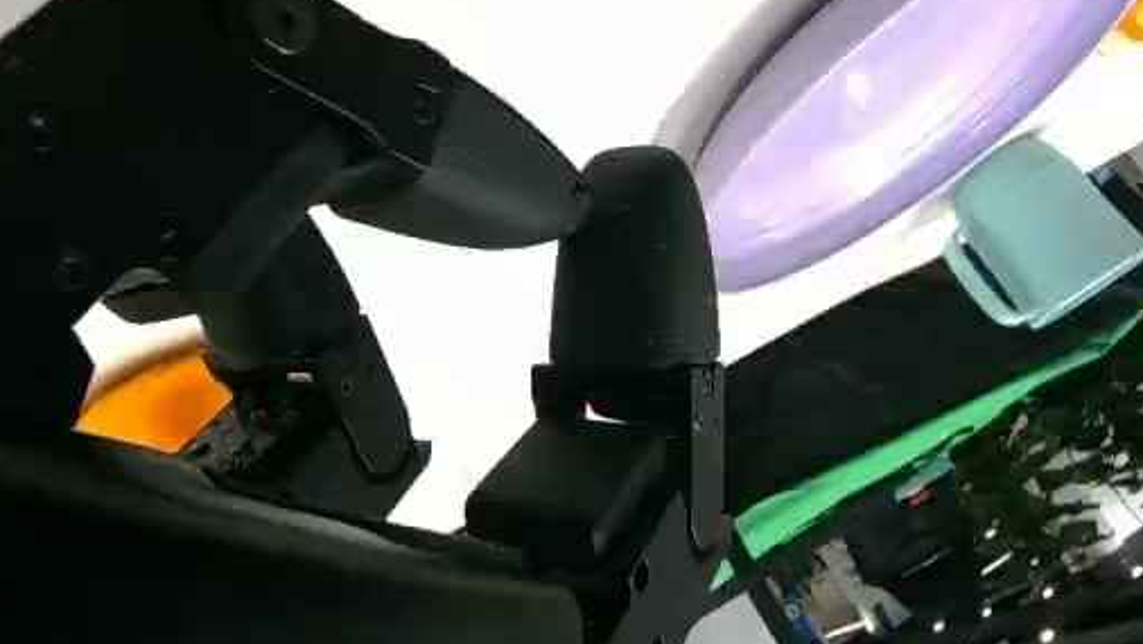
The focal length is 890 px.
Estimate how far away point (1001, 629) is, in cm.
472.5
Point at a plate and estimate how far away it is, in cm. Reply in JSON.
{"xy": [931, 46], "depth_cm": 32.8}
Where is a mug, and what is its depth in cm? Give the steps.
Position in the image: (1033, 240)
Edges: (969, 297), (1093, 182)
Size in pixels = √((1093 − 969)² + (297 − 182)²) = 169 px
Physical size ≈ 9.4 cm
Distance from the camera = focal length × physical size ÷ size in pixels = 890 × 9.4 ÷ 169 = 49.5 cm
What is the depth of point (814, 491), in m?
0.947
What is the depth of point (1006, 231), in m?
0.508
